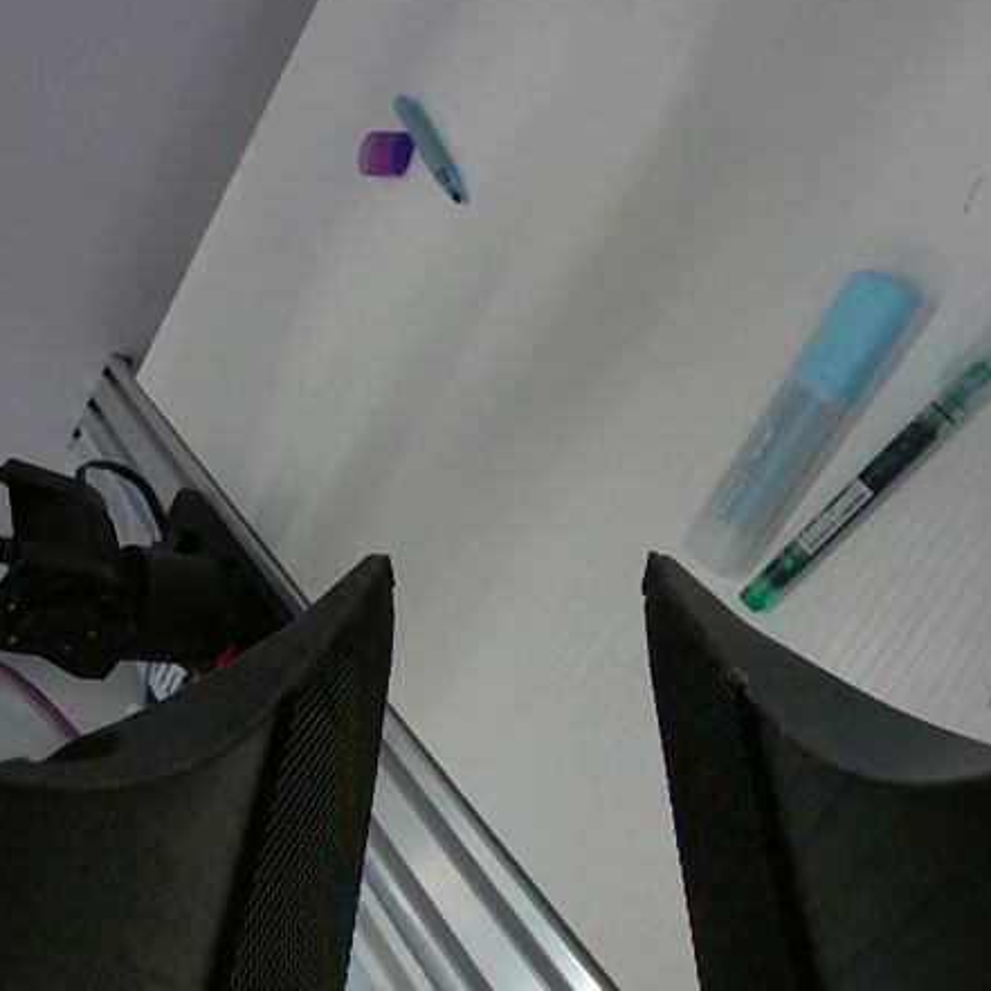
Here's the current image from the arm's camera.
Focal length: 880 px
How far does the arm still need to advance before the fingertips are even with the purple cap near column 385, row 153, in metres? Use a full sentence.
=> Measured along the approach axis, the fingertips are short of the purple cap near column 385, row 153 by 0.381 metres.
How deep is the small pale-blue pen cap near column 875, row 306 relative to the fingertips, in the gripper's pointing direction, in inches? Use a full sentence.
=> The axial distance from the jaws to the small pale-blue pen cap near column 875, row 306 is 5.7 inches.
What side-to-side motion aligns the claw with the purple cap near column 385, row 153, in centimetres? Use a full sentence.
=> Measured sideways from the fingers, the position of the purple cap near column 385, row 153 is 7.8 centimetres to the left.
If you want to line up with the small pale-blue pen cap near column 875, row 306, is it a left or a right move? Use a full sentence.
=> In this image, the small pale-blue pen cap near column 875, row 306 sits on the gripper's right.
